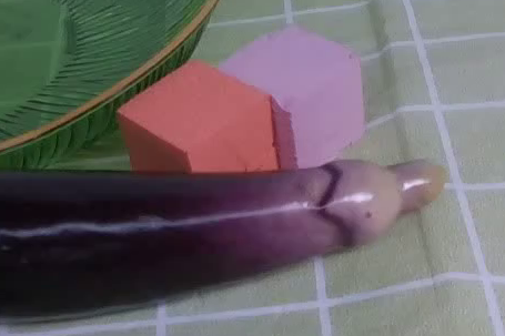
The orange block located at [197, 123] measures 0.05 m across.
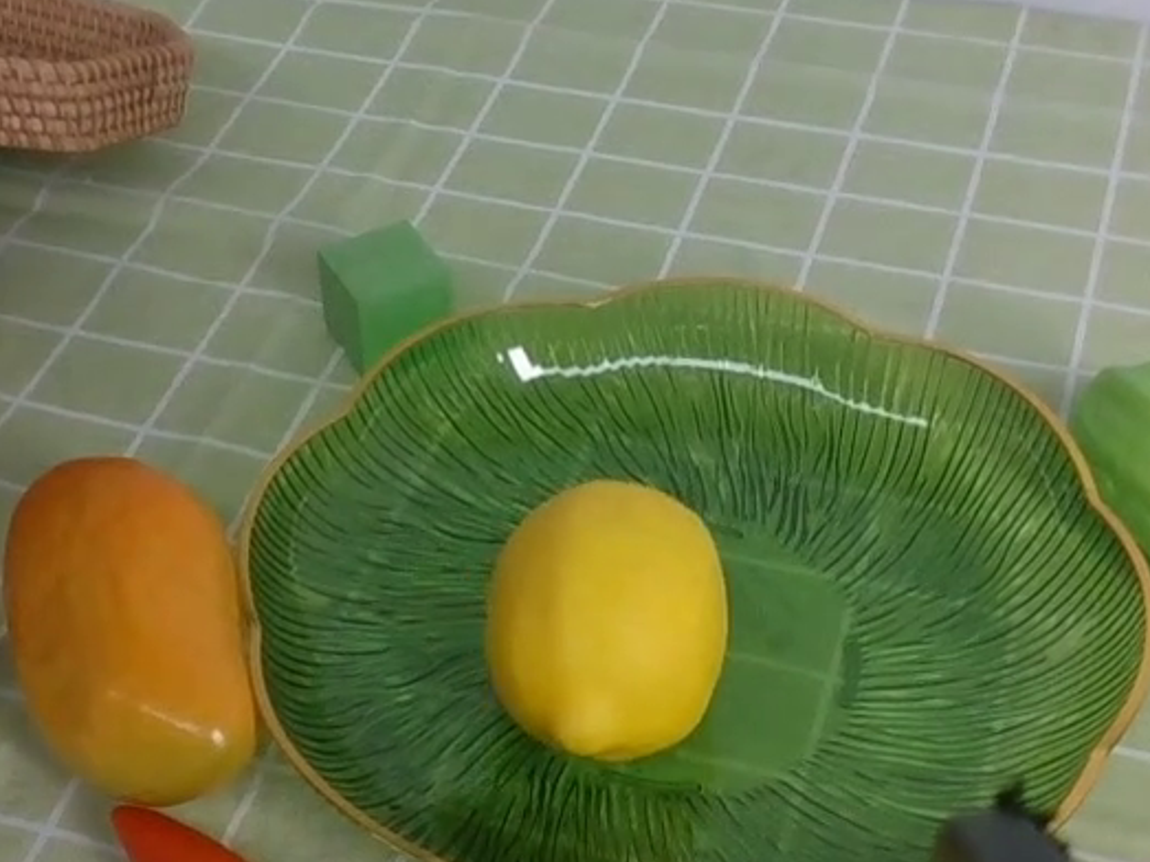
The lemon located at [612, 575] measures 0.07 m across.
